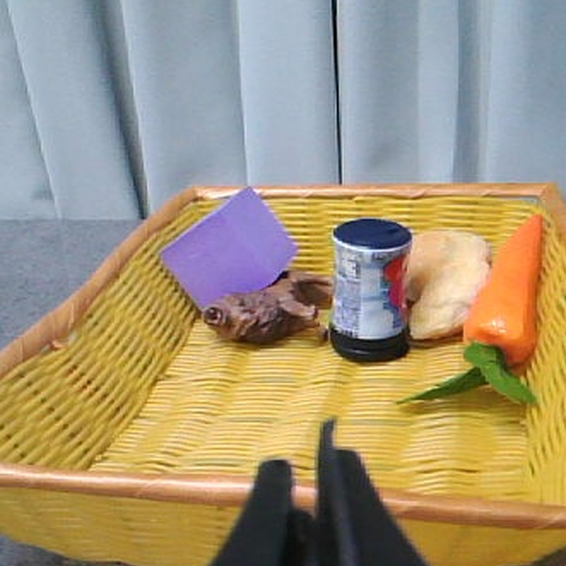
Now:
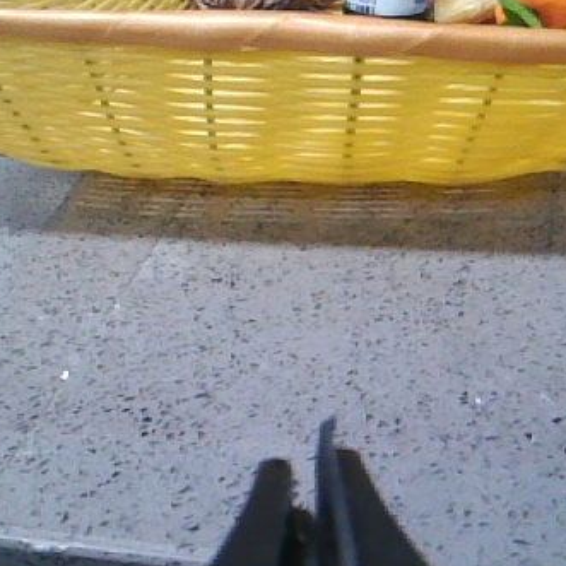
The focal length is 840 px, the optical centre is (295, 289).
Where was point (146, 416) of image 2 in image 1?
out of view
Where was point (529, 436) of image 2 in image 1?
out of view
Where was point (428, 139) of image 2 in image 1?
hidden
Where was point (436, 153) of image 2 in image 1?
hidden
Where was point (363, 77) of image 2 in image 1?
hidden
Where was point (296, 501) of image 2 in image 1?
on the gripper
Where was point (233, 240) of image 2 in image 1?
out of view
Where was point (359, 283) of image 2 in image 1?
out of view
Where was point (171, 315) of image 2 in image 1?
out of view
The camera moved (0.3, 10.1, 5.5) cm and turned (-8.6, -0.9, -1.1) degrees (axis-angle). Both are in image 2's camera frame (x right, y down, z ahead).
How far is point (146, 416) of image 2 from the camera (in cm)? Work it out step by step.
Match in image 1: out of view, so can't triangulate
Depth by eye ≈ 22.5 cm
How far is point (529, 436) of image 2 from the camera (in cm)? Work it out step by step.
Match in image 1: out of view, so can't triangulate
Depth by eye ≈ 21.1 cm
